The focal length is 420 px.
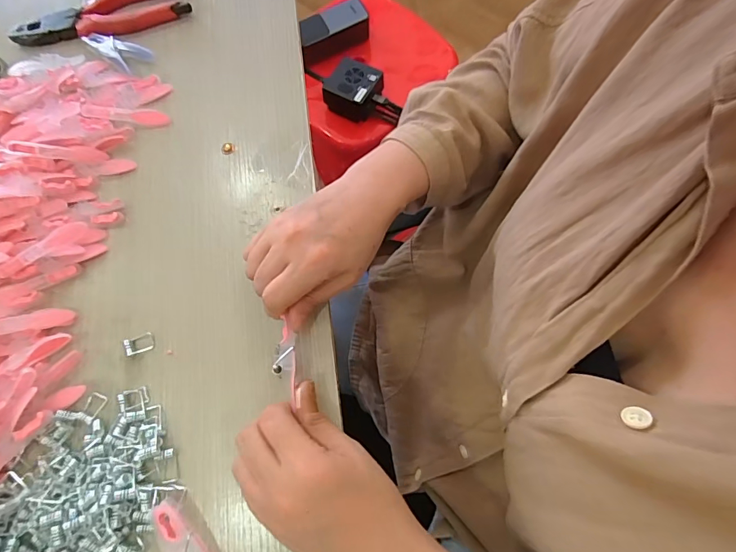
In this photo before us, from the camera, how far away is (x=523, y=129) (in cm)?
34.1

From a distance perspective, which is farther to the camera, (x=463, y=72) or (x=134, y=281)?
(x=463, y=72)

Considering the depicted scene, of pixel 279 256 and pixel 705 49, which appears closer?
pixel 705 49

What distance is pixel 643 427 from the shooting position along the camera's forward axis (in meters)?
0.19

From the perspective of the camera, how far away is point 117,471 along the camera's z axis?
0.28 m

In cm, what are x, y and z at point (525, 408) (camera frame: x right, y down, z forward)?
(8.6, 7.3, 24.0)

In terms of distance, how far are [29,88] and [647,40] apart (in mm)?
491

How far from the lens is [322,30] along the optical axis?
0.68m

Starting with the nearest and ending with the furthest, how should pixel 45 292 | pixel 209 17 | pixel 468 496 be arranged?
pixel 45 292
pixel 468 496
pixel 209 17

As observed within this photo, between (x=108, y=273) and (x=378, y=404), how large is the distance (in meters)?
0.32

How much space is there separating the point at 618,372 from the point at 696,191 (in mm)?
104

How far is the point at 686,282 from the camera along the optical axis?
20.5 centimetres

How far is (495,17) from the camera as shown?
1.39m

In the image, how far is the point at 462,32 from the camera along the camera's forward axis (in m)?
1.37

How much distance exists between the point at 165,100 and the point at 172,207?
0.11 m

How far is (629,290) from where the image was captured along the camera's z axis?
207 mm

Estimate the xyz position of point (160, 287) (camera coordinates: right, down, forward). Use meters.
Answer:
(-0.172, 0.010, 0.329)

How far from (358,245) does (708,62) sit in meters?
0.19

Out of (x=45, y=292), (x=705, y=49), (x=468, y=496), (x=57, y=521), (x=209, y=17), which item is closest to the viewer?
(x=705, y=49)

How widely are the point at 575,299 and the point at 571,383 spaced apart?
0.04 m

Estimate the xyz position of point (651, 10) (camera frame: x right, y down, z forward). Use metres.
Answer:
(0.146, -0.138, 0.232)

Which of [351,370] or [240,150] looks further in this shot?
[351,370]

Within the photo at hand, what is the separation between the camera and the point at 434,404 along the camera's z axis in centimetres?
39.7
